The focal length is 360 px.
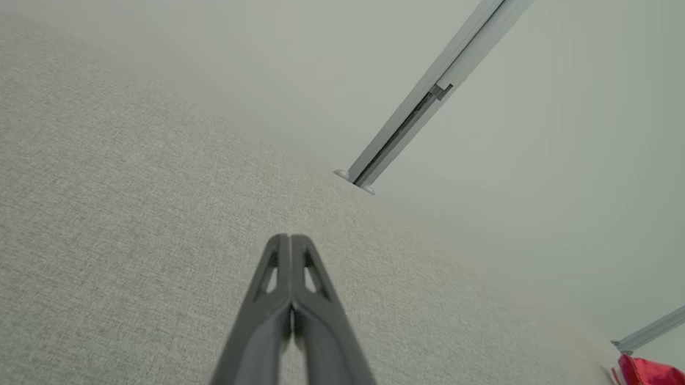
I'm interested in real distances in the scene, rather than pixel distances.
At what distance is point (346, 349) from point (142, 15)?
2.556 feet

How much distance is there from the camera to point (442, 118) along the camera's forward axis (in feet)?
2.567

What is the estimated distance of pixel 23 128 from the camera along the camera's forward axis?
8.54 inches

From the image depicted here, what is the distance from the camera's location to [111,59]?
37.4 cm

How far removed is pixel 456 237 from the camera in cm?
95.0

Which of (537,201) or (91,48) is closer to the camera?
(91,48)

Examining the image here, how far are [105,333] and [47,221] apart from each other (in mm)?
76

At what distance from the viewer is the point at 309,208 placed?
35.0 centimetres

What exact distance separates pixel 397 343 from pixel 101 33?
2.508 ft

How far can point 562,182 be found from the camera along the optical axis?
873 mm

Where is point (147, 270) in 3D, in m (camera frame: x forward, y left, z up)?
(0.194, 0.113, -0.045)

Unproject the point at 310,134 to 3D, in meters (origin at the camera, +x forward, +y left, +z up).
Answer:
(0.789, 0.070, 0.126)

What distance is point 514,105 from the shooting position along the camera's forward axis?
773 millimetres

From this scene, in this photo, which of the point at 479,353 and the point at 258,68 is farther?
the point at 258,68

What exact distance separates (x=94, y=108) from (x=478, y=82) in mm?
677

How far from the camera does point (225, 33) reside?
2.211 feet

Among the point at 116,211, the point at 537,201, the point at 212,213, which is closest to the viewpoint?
the point at 116,211

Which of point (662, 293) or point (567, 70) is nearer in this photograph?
point (567, 70)

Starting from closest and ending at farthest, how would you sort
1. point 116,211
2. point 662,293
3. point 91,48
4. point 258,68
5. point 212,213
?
point 116,211 < point 212,213 < point 91,48 < point 258,68 < point 662,293

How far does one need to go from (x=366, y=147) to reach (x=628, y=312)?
3.167ft

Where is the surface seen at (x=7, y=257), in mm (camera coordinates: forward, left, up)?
(153, 165, -31)

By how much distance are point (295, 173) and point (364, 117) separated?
16.33 inches

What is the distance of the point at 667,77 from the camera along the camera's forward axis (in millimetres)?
752
